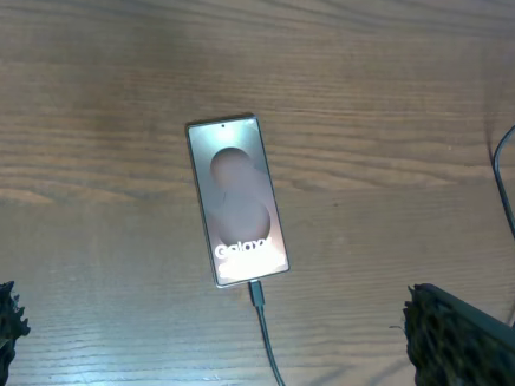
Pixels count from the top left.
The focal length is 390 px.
Relative to the end effector, the phone located at (x=227, y=150) falls on the right.
Looking through the camera, the phone located at (x=227, y=150) is about 39 cm away.
